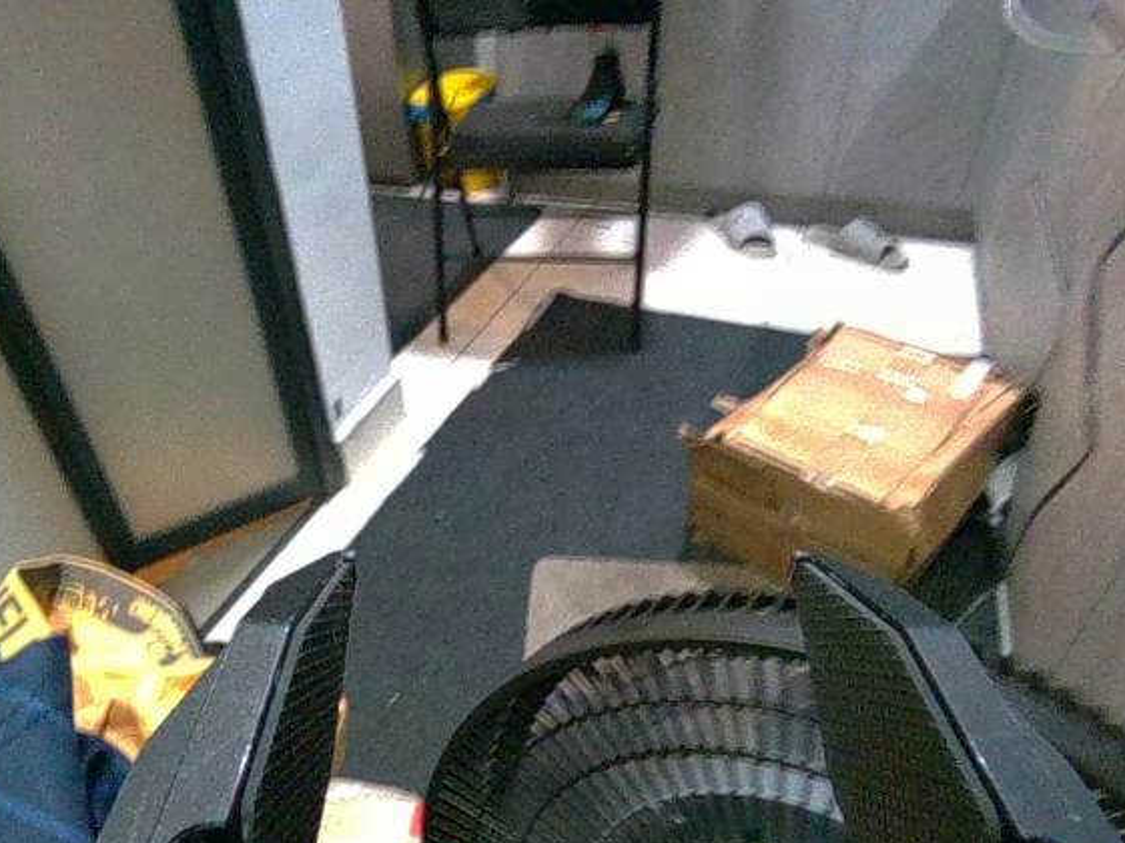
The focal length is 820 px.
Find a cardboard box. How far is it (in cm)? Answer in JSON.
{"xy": [861, 456], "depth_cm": 95.9}
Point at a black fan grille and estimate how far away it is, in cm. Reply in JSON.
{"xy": [285, 791], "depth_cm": 8.0}
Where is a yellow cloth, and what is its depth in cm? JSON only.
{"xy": [139, 657], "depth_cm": 35.3}
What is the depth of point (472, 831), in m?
0.375
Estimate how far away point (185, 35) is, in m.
0.877
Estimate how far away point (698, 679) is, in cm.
30.9
